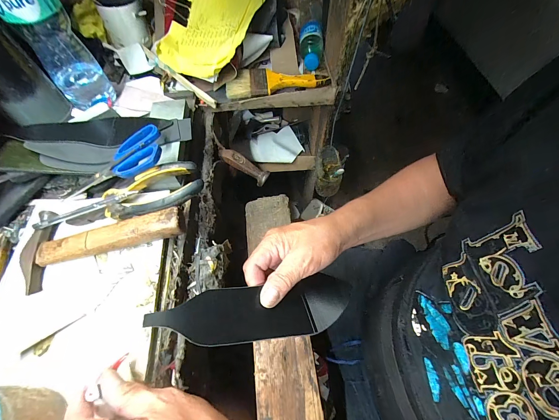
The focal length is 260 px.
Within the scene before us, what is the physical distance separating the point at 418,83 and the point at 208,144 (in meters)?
0.89

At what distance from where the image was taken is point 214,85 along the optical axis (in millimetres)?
530

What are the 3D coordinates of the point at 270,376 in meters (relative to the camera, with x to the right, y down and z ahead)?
(-0.013, 0.238, 0.379)

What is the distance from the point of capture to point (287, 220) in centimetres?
51.2

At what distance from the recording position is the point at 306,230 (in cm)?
29.7

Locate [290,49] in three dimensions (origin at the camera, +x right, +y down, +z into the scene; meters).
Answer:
(0.025, -0.370, 0.612)

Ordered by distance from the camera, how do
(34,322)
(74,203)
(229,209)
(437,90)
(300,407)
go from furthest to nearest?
(437,90) → (229,209) → (74,203) → (300,407) → (34,322)

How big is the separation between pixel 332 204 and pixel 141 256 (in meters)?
1.07

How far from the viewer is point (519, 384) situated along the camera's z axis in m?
0.21

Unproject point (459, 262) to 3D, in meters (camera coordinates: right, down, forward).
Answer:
(0.184, 0.054, 0.271)

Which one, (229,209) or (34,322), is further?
(229,209)

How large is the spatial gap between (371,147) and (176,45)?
896mm

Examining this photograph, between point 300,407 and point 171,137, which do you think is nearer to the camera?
point 300,407

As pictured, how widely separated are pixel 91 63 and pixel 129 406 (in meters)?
0.53

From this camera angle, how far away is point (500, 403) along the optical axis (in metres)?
0.22

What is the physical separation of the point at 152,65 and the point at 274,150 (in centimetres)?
35.6

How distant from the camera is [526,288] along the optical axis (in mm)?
213

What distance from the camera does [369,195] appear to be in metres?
0.36

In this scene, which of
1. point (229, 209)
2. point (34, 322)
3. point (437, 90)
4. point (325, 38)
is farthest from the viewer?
point (437, 90)

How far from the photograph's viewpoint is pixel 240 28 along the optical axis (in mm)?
501

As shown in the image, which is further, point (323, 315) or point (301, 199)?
point (301, 199)

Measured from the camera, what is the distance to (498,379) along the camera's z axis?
22.1 centimetres

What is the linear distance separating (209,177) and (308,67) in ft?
1.10
